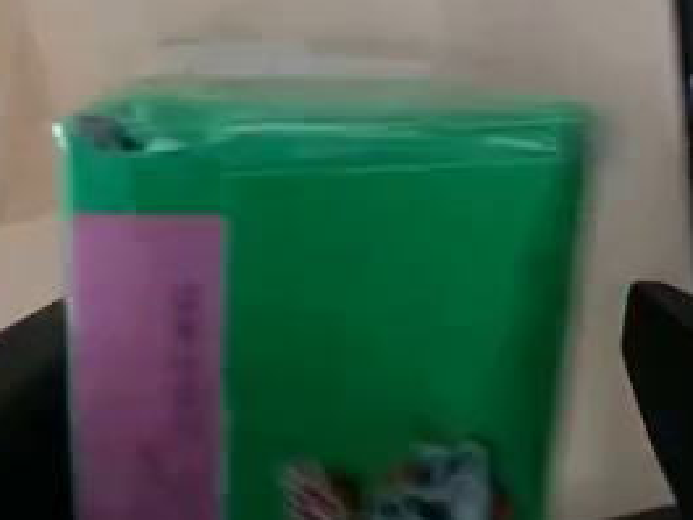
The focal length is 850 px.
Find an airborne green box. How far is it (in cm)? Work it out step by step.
Pixel: (324, 224)
Opposite edges: (72, 359), (560, 359)
Apparent span = 560 − 72 = 488 px
Actual span ≈ 4.9 cm
Depth = focal length × actual span / apparent span = 850 × 4.9 / 488 = 8.5 cm
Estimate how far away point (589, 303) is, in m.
0.217
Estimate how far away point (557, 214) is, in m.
0.084
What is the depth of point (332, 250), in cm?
8.0
